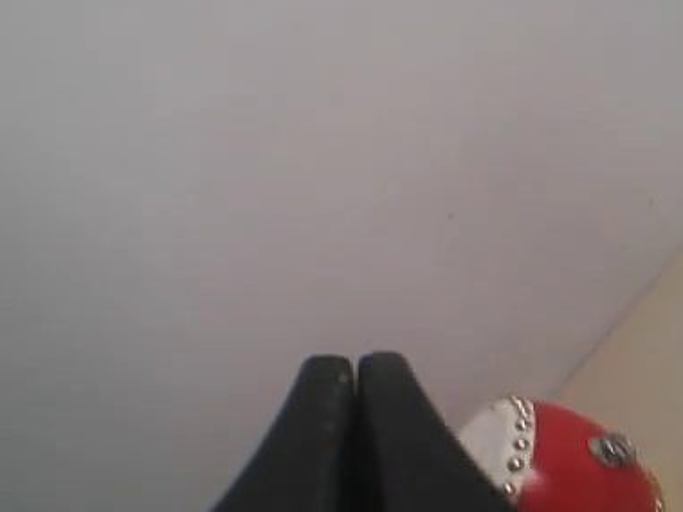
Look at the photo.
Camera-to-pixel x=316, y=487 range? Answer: Roughly 8.6 centimeters.
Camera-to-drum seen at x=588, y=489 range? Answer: Roughly 50.9 centimeters.
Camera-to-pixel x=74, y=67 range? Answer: Roughly 62.3 centimeters.
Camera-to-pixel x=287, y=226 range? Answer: Roughly 68.0 centimeters.
